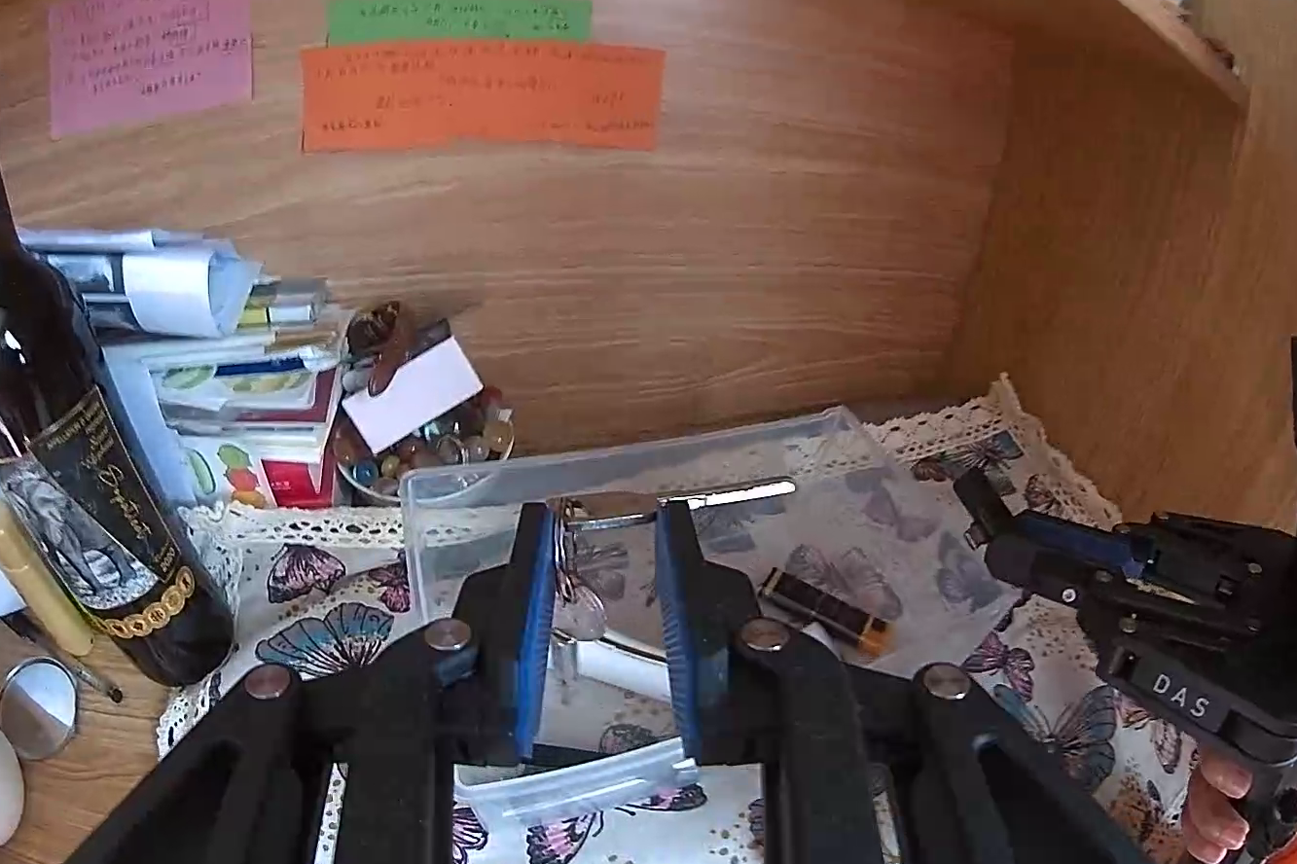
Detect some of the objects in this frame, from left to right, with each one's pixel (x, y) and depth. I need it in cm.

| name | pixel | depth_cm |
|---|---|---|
| orange sticky note | [408, 94] | 29.4 |
| white card | [436, 380] | 31.1 |
| clear plastic box | [459, 522] | 30.9 |
| clear plastic box | [607, 781] | 18.9 |

